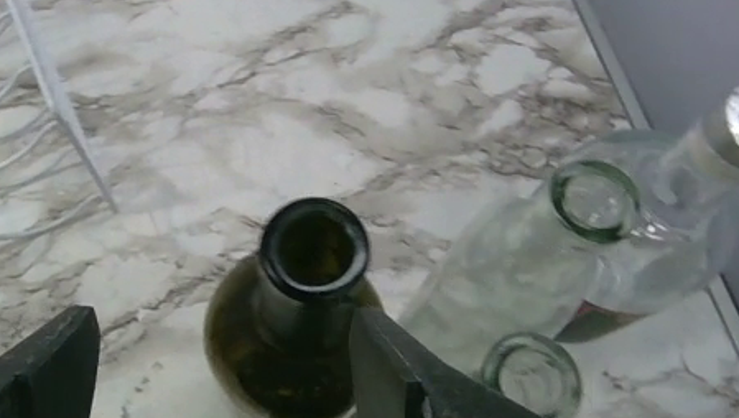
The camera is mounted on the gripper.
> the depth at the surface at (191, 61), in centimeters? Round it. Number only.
54
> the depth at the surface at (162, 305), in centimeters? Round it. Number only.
46
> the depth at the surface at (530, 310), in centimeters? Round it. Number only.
27
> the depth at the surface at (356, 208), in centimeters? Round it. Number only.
51
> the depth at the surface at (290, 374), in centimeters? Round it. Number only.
26
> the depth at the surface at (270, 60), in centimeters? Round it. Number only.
54
